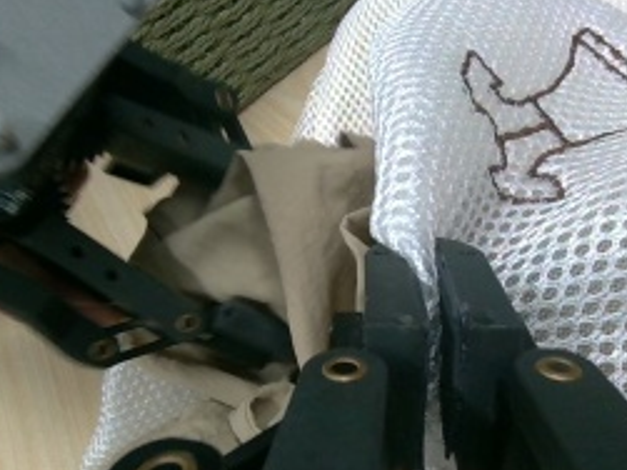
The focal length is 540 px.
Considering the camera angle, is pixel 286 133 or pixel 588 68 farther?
pixel 286 133

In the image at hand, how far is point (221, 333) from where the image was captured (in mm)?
160

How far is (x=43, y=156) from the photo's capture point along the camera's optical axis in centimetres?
13.8

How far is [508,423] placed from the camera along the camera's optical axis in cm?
7.4

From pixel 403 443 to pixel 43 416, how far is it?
242mm

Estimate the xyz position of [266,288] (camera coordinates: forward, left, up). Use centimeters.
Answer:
(17.0, 1.4, -1.7)

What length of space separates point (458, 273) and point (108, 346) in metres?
0.102

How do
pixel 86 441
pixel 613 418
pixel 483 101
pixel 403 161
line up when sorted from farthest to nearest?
pixel 86 441
pixel 483 101
pixel 403 161
pixel 613 418

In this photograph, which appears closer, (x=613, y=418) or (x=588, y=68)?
(x=613, y=418)

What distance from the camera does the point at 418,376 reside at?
0.079 m

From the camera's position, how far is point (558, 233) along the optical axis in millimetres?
139

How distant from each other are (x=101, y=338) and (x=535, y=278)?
115mm

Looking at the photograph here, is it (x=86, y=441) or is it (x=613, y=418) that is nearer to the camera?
(x=613, y=418)

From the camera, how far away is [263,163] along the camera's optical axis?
0.169 m

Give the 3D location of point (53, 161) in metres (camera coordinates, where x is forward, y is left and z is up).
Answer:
(0.144, 0.065, 0.018)

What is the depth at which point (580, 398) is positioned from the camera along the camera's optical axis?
0.205ft

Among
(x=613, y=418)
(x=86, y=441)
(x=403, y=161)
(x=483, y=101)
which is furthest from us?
(x=86, y=441)

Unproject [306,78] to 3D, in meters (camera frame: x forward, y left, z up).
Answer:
(0.316, 0.003, 0.089)

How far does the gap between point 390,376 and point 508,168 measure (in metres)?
0.107

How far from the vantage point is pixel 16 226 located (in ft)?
0.462

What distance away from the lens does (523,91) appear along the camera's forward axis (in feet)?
0.572

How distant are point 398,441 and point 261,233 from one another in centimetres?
10.1

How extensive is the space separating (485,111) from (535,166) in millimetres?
24
